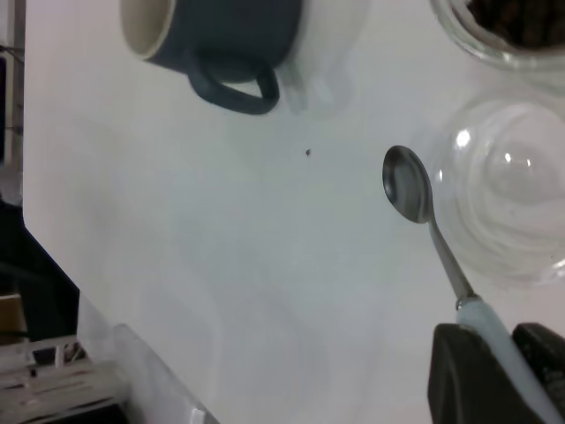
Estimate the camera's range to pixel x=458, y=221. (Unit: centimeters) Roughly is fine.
26cm
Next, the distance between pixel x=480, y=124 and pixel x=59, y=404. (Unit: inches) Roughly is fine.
52in
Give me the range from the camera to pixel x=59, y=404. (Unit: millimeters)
1297mm
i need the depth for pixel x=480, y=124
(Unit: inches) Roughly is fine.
10in
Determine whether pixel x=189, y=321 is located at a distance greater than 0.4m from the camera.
yes
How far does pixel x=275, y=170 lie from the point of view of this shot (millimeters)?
363mm
